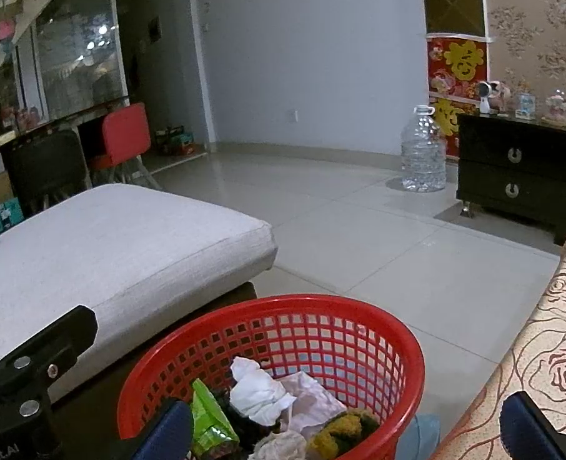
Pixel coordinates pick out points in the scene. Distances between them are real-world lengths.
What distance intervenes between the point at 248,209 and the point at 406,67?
1165 mm

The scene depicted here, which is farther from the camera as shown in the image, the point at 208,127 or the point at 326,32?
the point at 208,127

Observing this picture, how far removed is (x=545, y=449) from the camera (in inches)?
2.53

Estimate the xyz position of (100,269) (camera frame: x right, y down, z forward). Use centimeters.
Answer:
(-27.9, 4.8, 54.1)

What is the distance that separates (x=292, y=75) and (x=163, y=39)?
218.4 cm

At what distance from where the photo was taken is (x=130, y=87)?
4.608 metres

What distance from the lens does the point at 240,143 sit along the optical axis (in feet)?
11.523

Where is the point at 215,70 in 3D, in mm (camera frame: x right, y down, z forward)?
(-677, -1518, 3412)

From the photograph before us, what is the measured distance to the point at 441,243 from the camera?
1332 mm

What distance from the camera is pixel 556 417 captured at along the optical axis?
8.40 inches

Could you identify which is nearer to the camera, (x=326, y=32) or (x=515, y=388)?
(x=515, y=388)

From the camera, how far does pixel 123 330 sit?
476 millimetres

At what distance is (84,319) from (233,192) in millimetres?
2240

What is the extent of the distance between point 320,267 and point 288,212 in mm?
580

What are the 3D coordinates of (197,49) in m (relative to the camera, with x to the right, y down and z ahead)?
(-0.897, -1.798, 3.480)

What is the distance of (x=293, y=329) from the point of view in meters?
0.333

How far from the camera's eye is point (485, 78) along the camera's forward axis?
62.34 inches

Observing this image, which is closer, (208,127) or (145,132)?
(145,132)

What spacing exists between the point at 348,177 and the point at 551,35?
137.8 centimetres

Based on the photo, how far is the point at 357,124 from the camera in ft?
7.845

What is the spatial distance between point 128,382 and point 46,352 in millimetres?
145

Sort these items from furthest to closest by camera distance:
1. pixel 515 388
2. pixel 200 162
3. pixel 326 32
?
pixel 200 162 > pixel 326 32 > pixel 515 388

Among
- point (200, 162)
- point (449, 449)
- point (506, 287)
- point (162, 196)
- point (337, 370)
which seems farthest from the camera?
point (200, 162)
